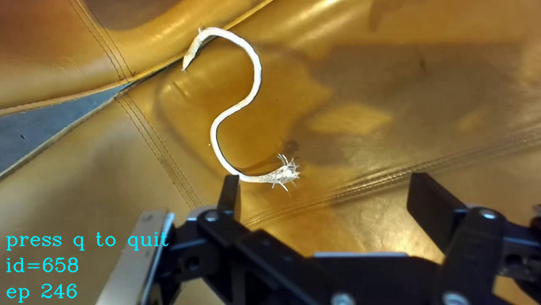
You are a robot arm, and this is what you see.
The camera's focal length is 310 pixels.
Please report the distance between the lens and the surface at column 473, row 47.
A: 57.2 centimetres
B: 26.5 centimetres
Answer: B
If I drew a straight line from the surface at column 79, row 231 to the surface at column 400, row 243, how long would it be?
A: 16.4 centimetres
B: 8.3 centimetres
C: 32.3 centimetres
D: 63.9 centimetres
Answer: C
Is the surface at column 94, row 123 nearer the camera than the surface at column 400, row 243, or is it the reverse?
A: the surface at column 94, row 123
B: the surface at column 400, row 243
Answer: A
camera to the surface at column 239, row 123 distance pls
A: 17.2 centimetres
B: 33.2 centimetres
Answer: B
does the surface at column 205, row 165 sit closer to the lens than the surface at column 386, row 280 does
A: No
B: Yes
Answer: A
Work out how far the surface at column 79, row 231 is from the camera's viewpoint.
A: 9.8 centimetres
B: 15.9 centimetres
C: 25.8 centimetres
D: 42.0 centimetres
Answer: C
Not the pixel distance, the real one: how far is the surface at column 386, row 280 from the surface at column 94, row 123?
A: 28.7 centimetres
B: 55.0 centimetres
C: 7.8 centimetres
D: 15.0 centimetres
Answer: A
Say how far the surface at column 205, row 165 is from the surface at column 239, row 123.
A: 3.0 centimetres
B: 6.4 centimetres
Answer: B
